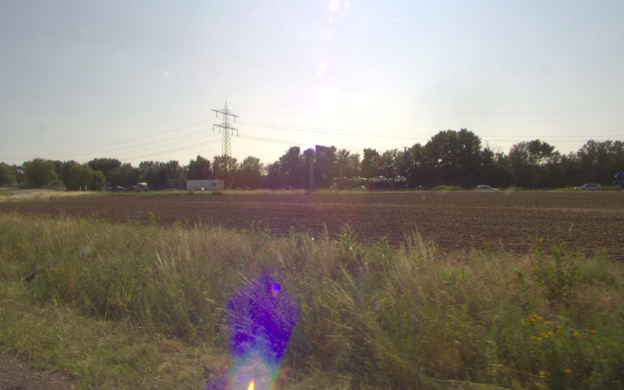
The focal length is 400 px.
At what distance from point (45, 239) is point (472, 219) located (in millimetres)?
12782

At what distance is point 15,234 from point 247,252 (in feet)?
24.4

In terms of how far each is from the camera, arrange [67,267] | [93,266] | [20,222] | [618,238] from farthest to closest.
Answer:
[20,222] > [618,238] > [93,266] > [67,267]

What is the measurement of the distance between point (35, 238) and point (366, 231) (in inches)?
335

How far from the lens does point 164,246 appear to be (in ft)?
24.5

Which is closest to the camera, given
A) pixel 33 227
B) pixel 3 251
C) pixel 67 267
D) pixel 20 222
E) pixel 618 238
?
pixel 67 267

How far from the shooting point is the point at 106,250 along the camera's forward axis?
25.6 ft

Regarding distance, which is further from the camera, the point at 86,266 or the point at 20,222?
the point at 20,222

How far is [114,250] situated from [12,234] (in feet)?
14.7

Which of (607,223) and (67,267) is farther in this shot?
(607,223)

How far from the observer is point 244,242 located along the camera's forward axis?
732 centimetres

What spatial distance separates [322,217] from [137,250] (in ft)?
30.4

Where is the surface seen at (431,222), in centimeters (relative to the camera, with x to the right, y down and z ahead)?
(396, 87, 1369)

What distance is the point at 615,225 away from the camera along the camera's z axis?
40.6 feet

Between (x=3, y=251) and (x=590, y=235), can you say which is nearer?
(x=3, y=251)

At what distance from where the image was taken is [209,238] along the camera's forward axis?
7.58 meters

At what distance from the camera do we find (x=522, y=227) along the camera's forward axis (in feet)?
38.8

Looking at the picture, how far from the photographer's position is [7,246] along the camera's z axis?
361 inches

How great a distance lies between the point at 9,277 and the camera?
775cm

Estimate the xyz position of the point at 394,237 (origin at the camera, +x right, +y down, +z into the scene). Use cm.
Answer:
(205, 103, 1031)

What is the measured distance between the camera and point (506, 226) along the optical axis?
12541 mm

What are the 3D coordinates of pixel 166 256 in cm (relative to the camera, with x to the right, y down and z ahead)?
(-259, 105, 705)

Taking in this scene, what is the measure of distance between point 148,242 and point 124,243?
75 centimetres
